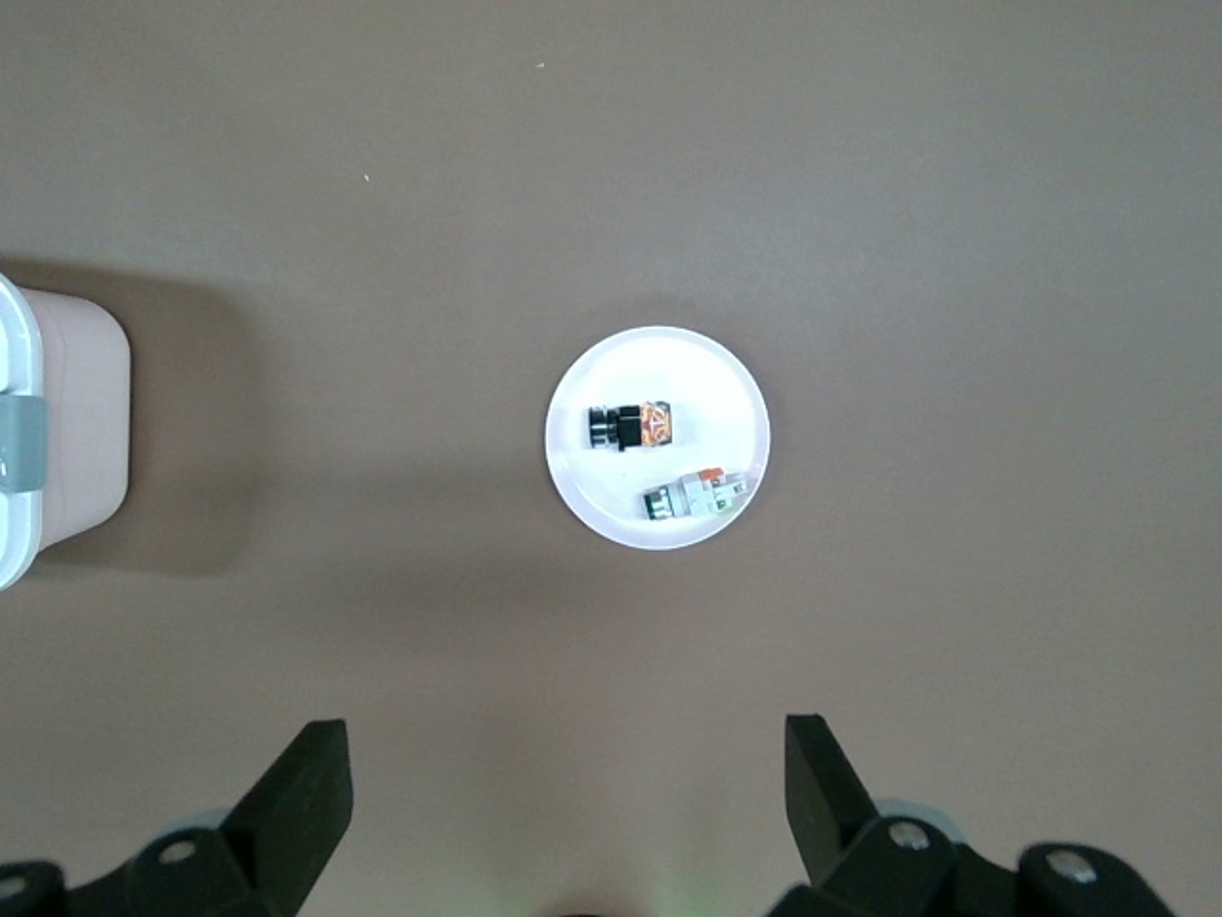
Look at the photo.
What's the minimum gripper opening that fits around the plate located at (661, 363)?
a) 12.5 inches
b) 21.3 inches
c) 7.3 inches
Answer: c
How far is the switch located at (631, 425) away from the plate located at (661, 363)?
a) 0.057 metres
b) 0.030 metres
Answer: a
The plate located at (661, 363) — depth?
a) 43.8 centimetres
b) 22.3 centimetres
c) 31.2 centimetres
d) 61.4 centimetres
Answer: d
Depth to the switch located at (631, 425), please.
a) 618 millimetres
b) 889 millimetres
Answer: a
